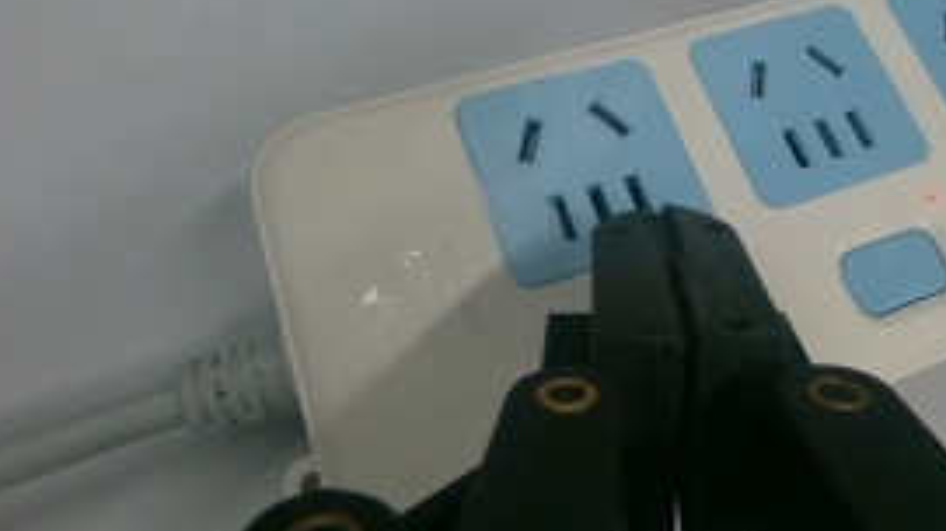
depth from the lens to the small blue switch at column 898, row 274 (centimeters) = 12
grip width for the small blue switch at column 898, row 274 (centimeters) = 1
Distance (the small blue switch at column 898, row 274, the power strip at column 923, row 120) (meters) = 0.03
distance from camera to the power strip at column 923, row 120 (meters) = 0.13
